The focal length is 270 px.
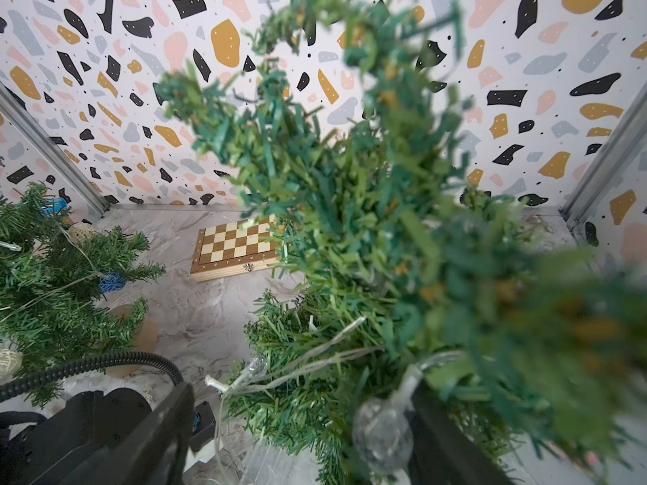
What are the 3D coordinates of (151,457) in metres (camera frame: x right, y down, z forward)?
(-0.044, 0.051, 0.065)

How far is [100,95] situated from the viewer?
0.54m

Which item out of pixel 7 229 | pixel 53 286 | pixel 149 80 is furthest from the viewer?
pixel 149 80

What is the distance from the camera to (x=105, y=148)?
0.64 meters

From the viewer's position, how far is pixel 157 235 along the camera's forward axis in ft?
2.17

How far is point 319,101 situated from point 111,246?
0.41m

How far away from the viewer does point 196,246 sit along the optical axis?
0.58 metres

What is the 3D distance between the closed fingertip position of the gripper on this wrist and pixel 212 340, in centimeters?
43.9

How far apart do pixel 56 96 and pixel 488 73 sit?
0.86 metres

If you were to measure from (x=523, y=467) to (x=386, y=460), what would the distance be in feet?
1.24

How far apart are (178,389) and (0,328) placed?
0.37 m

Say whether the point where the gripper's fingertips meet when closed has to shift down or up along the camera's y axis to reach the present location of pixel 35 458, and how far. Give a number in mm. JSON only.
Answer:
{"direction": "down", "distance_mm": 93}

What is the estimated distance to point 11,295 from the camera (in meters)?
0.27

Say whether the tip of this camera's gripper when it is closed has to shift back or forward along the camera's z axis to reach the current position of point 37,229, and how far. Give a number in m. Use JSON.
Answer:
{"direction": "forward", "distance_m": 0.196}

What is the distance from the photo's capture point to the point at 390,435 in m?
0.09

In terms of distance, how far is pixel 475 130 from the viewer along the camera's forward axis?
1.681 ft

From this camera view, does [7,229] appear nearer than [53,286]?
Yes

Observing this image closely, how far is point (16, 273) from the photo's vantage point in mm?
263

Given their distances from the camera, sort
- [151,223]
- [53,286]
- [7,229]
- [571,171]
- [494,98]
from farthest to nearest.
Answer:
1. [151,223]
2. [571,171]
3. [494,98]
4. [53,286]
5. [7,229]

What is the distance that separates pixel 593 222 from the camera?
22.05 inches

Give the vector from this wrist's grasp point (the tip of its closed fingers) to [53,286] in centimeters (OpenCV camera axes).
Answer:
(-33.7, 0.3, 21.9)

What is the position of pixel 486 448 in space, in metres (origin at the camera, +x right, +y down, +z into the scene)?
(0.046, 0.055, 0.083)

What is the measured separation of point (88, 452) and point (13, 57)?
76.2 centimetres

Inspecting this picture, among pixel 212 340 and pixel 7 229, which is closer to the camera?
pixel 7 229

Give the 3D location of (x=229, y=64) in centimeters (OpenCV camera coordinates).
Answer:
(-17.2, -30.0, 47.5)

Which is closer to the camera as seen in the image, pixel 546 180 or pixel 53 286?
pixel 53 286

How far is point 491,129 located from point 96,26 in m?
0.72
